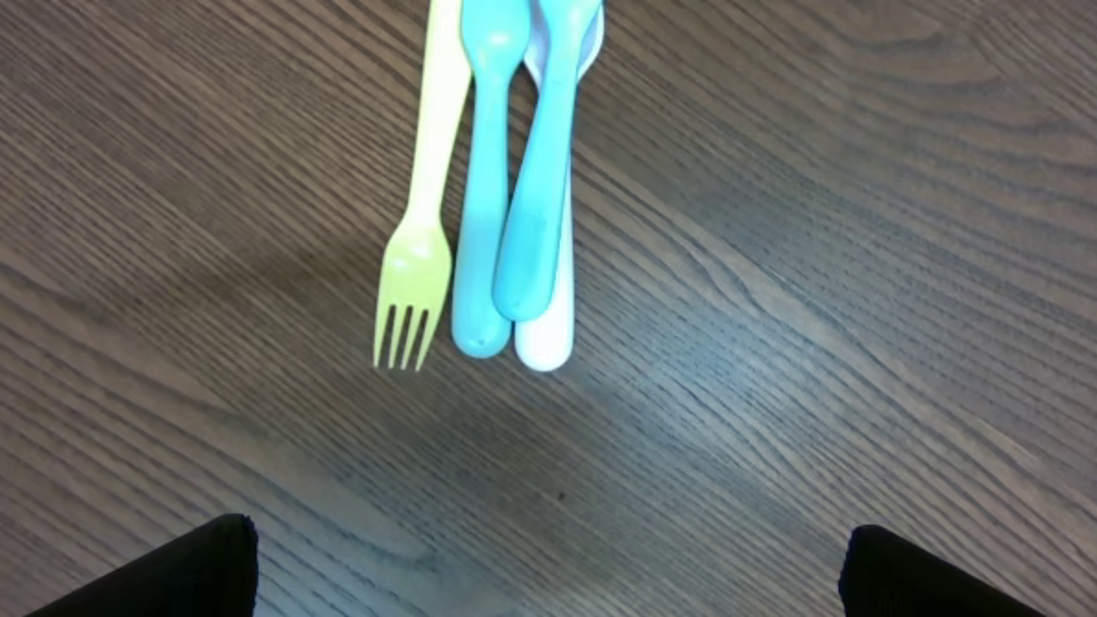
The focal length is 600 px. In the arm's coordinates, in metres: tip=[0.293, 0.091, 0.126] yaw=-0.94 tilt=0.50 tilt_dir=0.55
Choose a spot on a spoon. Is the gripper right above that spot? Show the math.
Spoon: pixel (545, 333)
Spot straight below the gripper: (536, 438)
Gap right in the image ~ 0.003 m
Gap up in the image ~ 0.040 m
Image right, in the arm's axes = (cos(yaw), sin(yaw)) = (cos(-0.94), sin(-0.94)) = (0.590, -0.808)
Image up, in the arm's axes = (-sin(yaw), cos(yaw)) = (0.808, 0.590)
Move = gap right * image right + gap up * image up = 0.003 * (0.590, -0.808) + 0.040 * (0.808, 0.590) = (0.034, 0.021) m
Goal = tip + move = (0.293, 0.091) + (0.034, 0.021) = (0.327, 0.112) m
Distance to move = sqrt(0.034**2 + 0.021**2) = 0.040 m
Lined up (within 0.02 m)? 0.040 >= 0.02, so no
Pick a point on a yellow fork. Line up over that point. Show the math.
Yellow fork: pixel (418, 265)
Spot straight below the gripper: (536, 438)
Gap right in the image ~ -0.044 m
Gap up in the image ~ 0.065 m
Image right, in the arm's axes = (cos(yaw), sin(yaw)) = (cos(-0.94), sin(-0.94)) = (0.590, -0.808)
Image up, in the arm's axes = (-sin(yaw), cos(yaw)) = (0.808, 0.590)
Move = gap right * image right + gap up * image up = -0.044 * (0.590, -0.808) + 0.065 * (0.808, 0.590) = (0.027, 0.074) m
Goal = tip + move = (0.293, 0.091) + (0.027, 0.074) = (0.320, 0.165) m
Distance to move = sqrt(0.027**2 + 0.074**2) = 0.079 m
Lined up before moving (within 0.02 m)? 0.079 >= 0.02, so no
